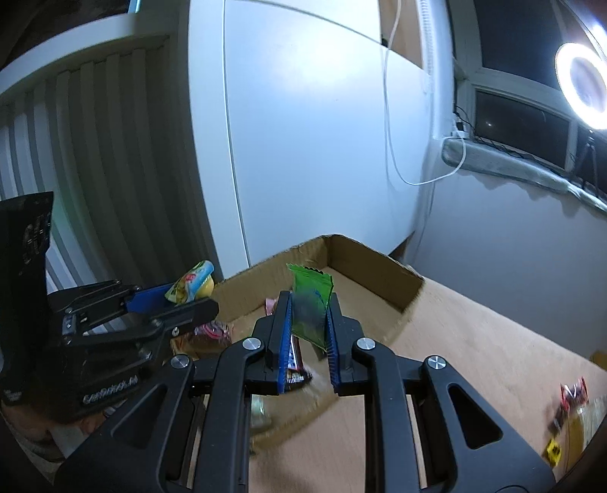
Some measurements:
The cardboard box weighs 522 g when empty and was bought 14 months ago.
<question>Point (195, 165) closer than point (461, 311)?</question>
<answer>Yep</answer>
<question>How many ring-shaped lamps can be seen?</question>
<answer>There is one ring-shaped lamp.</answer>
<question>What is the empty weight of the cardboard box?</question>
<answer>The cardboard box weighs 522 g when empty.</answer>
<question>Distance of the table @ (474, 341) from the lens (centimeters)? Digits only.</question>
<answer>22.0</answer>
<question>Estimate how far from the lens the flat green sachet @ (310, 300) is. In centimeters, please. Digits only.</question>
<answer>10.6</answer>
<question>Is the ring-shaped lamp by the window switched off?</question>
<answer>No, the ring-shaped lamp is switched on and glowing brightly.</answer>
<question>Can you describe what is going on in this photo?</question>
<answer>A black gripper holds up a small shiny packet in front of an open cardboard box on a table, with a second black gripper at the left and a window behind.</answer>
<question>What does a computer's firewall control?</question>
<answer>Incoming and outgoing network traffic.</answer>
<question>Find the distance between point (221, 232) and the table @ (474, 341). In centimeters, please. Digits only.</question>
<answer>33.6</answer>
